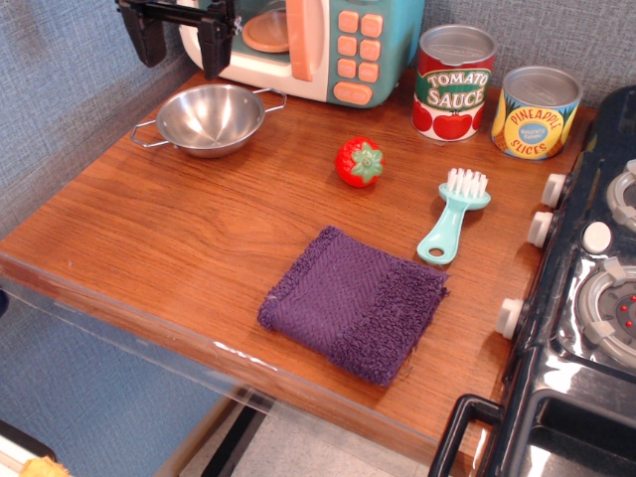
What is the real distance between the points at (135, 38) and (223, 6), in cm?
7.9
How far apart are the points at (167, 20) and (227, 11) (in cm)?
5.3
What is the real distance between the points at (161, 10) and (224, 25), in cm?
5.2
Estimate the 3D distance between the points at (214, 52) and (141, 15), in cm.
6.2
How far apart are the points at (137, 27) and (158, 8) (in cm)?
2.2
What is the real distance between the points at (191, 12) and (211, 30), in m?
0.026
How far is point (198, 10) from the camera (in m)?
0.442
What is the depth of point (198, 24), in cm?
42.9
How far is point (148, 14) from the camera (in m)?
0.452
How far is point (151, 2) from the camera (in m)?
0.452
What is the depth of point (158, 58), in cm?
48.5
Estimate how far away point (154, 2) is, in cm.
45.2
